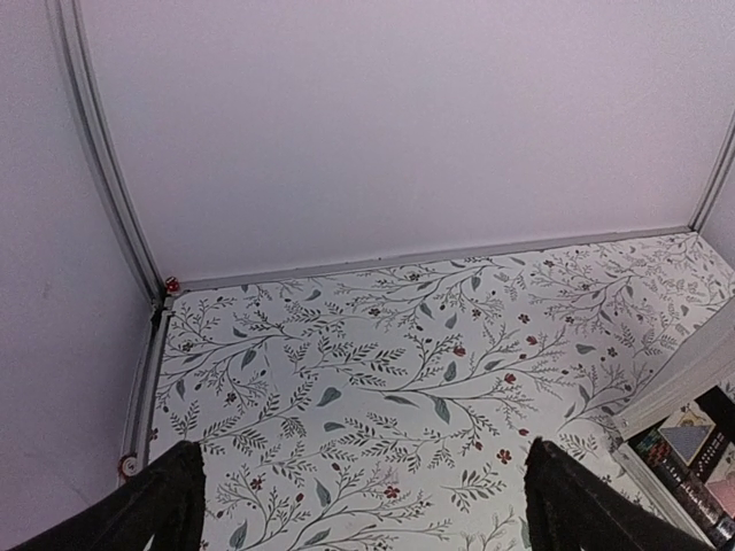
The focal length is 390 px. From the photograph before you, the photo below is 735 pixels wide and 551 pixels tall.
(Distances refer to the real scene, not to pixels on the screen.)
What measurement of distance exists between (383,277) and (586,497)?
1.722 ft

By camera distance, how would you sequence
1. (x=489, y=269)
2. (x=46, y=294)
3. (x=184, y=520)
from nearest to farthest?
(x=184, y=520), (x=46, y=294), (x=489, y=269)

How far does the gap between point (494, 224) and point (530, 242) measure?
81 mm

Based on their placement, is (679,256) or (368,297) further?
(679,256)

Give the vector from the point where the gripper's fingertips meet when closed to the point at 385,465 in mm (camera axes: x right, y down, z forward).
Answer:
(22, 151, 280)

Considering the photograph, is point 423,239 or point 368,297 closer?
point 368,297

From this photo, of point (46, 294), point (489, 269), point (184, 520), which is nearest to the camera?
point (184, 520)

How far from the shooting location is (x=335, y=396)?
0.437m

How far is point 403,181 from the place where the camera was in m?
0.554

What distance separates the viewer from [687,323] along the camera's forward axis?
0.500m

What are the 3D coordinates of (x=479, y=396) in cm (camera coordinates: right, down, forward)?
(13.6, 14.9, 43.4)

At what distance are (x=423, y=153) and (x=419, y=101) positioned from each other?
3.02 inches

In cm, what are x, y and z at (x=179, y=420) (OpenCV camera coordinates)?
(-21.6, 17.6, 40.2)

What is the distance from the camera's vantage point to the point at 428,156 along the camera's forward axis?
0.535 meters

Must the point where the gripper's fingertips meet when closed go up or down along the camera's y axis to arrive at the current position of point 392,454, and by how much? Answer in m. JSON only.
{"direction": "down", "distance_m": 0.142}

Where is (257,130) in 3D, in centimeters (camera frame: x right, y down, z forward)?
(-13.6, -17.9, 46.6)

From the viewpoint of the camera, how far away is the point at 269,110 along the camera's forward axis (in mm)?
453

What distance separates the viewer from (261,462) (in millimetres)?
373

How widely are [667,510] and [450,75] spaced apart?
1.937 feet

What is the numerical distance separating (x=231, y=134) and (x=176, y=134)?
0.074 m

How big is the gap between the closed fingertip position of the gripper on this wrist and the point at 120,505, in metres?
0.061

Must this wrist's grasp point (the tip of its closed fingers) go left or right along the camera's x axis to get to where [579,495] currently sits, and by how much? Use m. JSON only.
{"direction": "right", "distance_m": 0.045}

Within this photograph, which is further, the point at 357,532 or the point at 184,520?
the point at 357,532

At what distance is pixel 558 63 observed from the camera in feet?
1.509

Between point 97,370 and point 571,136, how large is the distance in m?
0.756

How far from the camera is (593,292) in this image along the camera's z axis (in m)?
0.560

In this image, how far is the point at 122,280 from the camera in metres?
0.496
